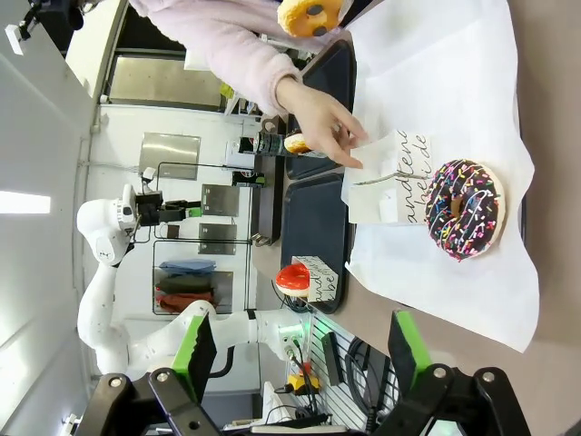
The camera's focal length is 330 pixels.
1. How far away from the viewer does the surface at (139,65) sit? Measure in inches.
135.3 inches
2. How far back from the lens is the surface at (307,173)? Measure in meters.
0.731 meters
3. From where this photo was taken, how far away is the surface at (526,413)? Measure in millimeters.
209 millimeters
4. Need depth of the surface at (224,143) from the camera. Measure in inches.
149.3 inches
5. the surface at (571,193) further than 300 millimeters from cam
no
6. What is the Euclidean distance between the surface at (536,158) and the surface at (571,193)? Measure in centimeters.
4.8 centimeters
